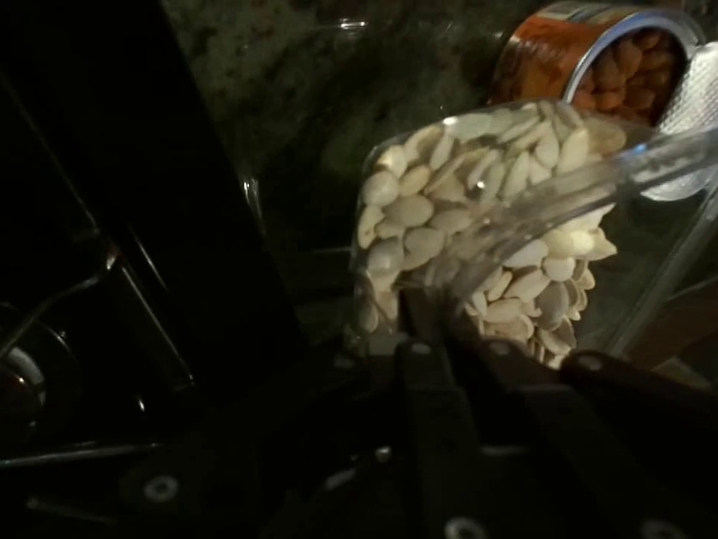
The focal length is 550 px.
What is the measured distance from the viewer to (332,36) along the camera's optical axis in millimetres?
269

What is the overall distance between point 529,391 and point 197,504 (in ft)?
0.20

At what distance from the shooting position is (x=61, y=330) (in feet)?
0.85

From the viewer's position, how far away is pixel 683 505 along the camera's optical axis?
0.07 metres

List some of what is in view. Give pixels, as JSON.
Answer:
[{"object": "clear container", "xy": [411, 214]}]

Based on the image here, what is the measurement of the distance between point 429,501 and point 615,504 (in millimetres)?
25

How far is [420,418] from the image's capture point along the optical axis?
0.10m

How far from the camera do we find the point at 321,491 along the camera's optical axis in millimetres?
113

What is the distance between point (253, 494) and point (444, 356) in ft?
0.19

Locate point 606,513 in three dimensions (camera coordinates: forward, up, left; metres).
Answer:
(0.074, -0.032, -0.032)

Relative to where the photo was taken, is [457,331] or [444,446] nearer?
[444,446]

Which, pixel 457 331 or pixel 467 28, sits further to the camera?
pixel 467 28

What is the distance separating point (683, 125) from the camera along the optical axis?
294 mm

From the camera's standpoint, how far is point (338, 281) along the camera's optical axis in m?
0.34

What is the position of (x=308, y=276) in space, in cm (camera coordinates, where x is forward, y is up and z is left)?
(33.1, -0.4, 3.1)

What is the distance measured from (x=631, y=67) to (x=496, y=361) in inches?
8.72

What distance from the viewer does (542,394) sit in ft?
0.34
